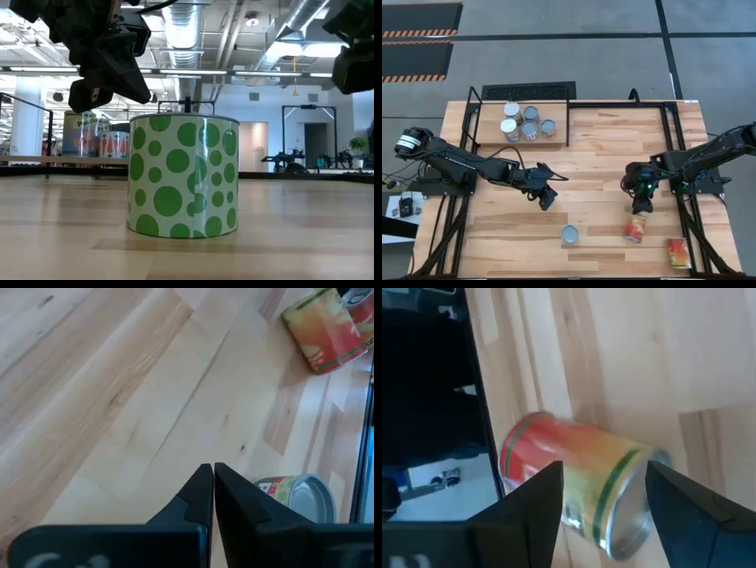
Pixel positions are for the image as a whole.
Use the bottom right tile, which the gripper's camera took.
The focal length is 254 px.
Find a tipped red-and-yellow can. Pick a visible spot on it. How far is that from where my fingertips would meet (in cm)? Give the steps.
Where the fingertips would meet: at (606, 473), depth ~ 10.9 cm
Tipped red-and-yellow can: at (578, 492), depth ~ 13.5 cm
Ahead = object depth - fingertip depth = 13.5 - 10.9 = 2.6 cm
Right of the fingertips ~ -1.2 cm
Down from the fingertips ~ 1.5 cm
Total distance = sqrt(ahead**2 + right**2 + down**2) = sqrt(2.6**2 + (-1.2)**2 + 1.5**2) = 3.2 cm
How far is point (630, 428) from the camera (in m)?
0.183
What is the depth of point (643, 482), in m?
0.135
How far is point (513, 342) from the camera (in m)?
0.263
